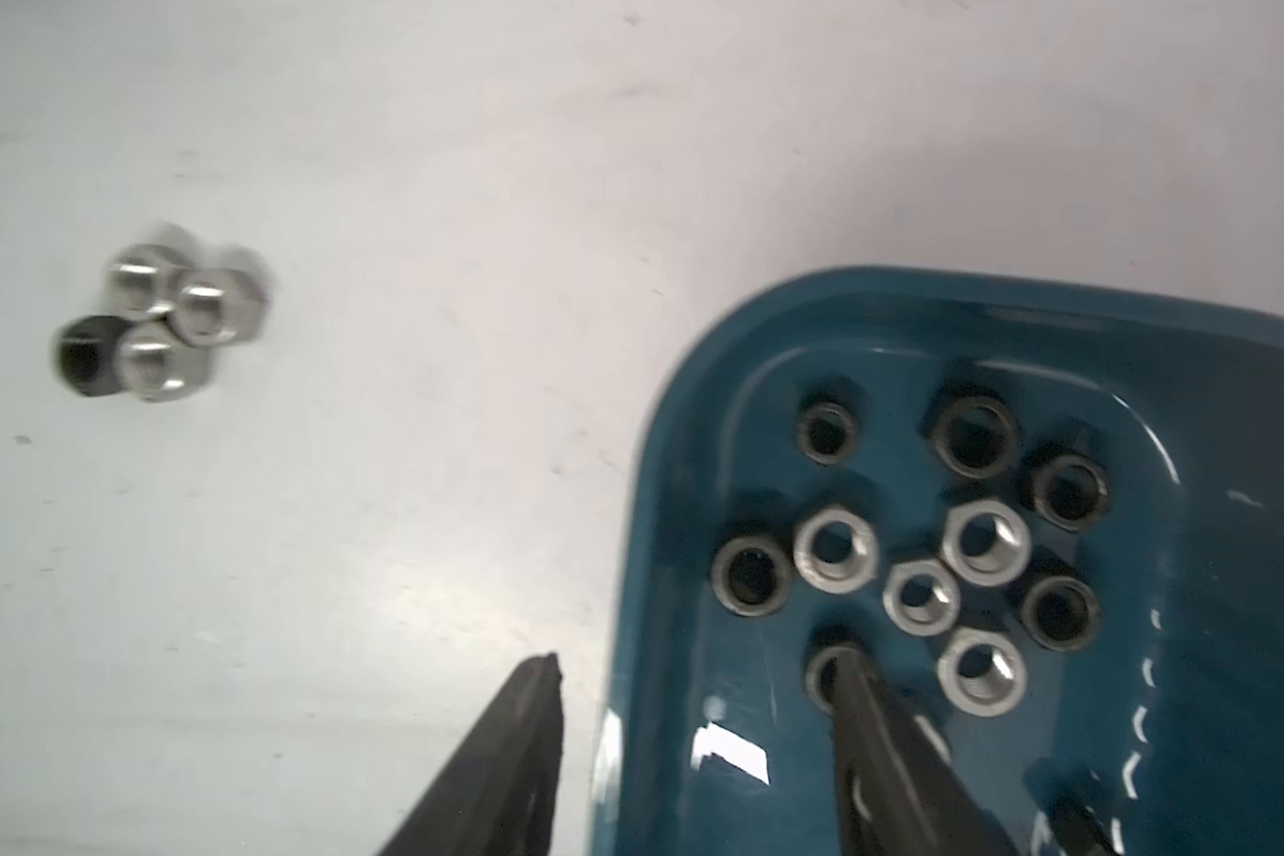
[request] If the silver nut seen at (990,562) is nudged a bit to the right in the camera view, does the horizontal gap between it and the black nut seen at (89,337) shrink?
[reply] no
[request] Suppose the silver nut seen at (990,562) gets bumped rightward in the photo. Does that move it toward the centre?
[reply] no
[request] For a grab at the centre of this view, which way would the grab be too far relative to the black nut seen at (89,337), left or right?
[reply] right
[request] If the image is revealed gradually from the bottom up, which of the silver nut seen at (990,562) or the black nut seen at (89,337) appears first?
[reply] the silver nut
